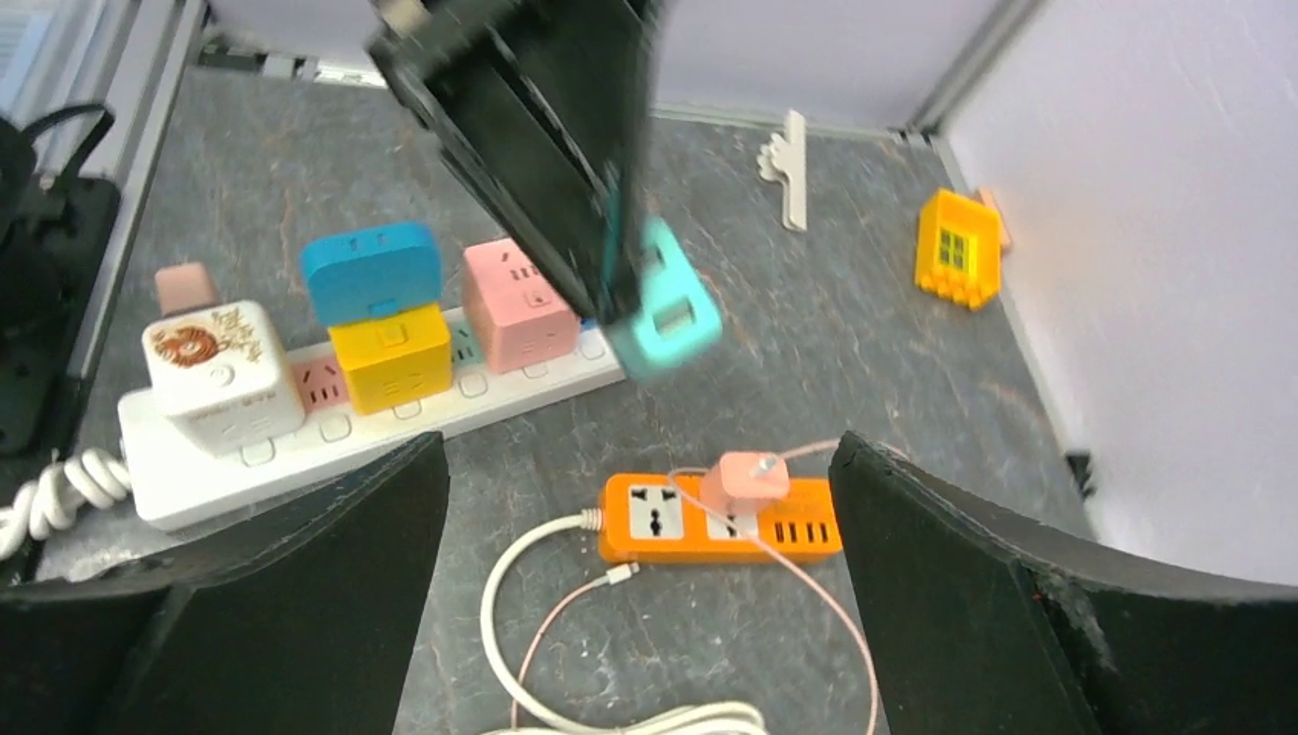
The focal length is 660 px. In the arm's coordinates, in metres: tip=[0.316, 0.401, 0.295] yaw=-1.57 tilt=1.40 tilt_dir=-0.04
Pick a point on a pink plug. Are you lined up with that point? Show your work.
Pink plug: at (746, 483)
Going straight down, the gripper lands at: (521, 625)
Offset right in the image ≈ 0.116 m
Offset up in the image ≈ 0.073 m
Image right, in the arm's axes = (cos(yaw), sin(yaw)) = (cos(-1.57), sin(-1.57)) = (0.001, -1.000)
Image up, in the arm's axes = (-sin(yaw), cos(yaw)) = (1.000, 0.001)
Move = offset right × image right + offset up × image up = 0.116 × (0.001, -1.000) + 0.073 × (1.000, 0.001) = (0.073, -0.116) m
New position = tip + move = (0.316, 0.401) + (0.073, -0.116) = (0.389, 0.285) m
Length of the move = √(0.073² + (-0.116)²) = 0.137 m
Lined up (within 0.02 m)? 0.137 ≥ 0.02, so no
